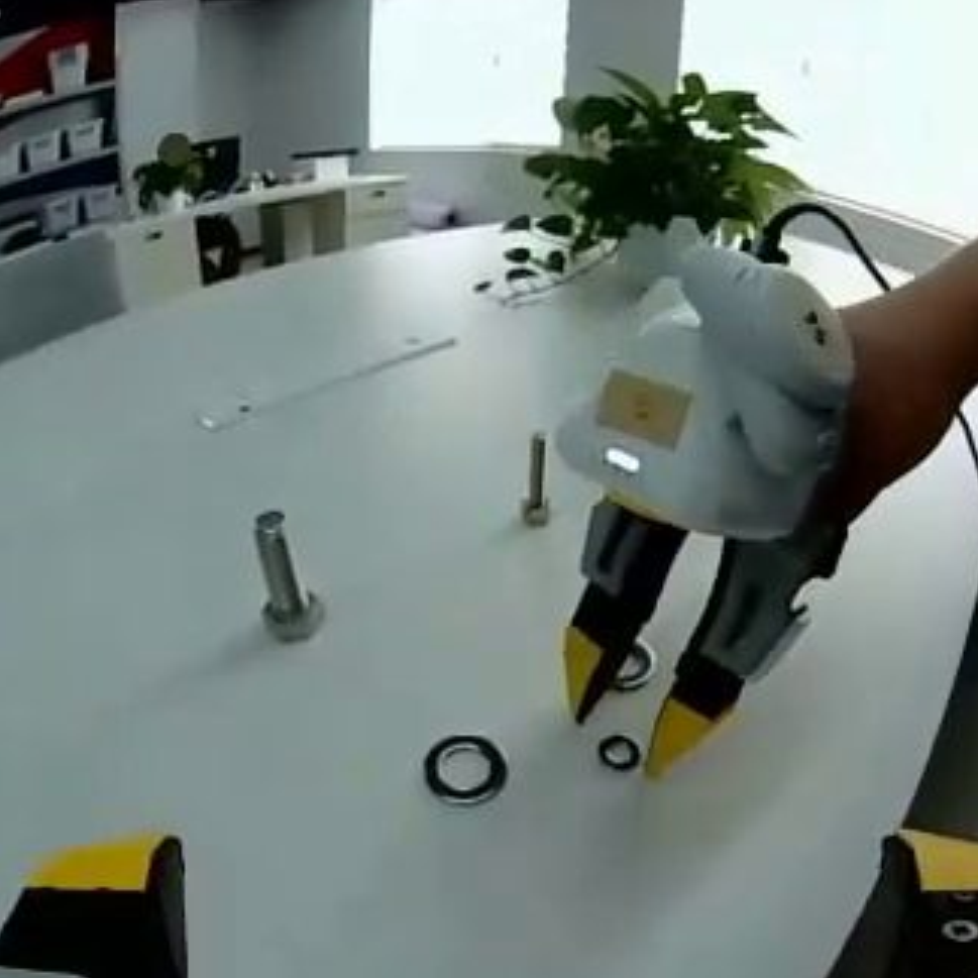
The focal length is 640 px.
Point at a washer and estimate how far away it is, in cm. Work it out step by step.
Position in the image: (482, 749)
Endpoints: (425, 770), (507, 770)
Size in the image = 507 - 425 = 82 px
True size ~ 3.4 cm
Depth = focal length * true size / size in the image = 640 * 3.4 / 82 = 26.5 cm
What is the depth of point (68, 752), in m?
0.249
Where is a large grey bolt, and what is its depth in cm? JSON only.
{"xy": [292, 613], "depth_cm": 31.5}
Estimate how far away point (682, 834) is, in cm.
23.7
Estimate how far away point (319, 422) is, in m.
0.520
